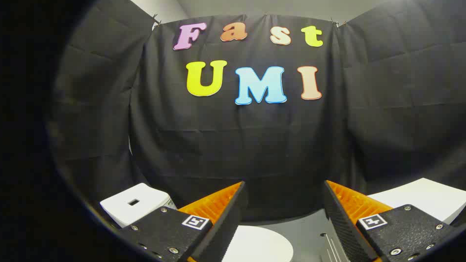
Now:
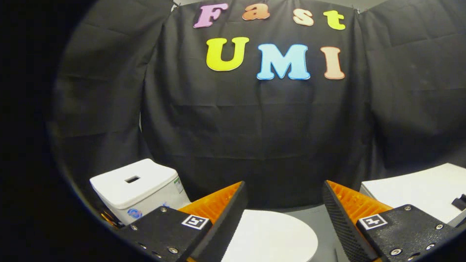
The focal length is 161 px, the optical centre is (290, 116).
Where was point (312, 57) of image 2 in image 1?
[288, 79]
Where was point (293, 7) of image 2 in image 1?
[271, 24]
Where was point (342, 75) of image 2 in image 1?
[319, 95]
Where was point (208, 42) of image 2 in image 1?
[188, 65]
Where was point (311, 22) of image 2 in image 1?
[288, 40]
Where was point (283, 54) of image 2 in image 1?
[260, 78]
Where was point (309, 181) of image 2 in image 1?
[290, 197]
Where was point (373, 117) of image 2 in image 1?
[351, 135]
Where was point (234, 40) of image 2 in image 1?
[212, 64]
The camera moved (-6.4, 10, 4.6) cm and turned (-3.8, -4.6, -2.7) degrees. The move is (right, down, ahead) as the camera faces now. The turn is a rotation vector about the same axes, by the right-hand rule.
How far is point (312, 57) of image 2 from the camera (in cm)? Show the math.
Same point in image 1: (288, 79)
Lens distortion: too large to triangulate
Depth ≈ 114.9 cm
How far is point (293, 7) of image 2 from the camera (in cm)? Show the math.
Same point in image 1: (271, 24)
Lens distortion: too large to triangulate
Depth ≈ 118.5 cm
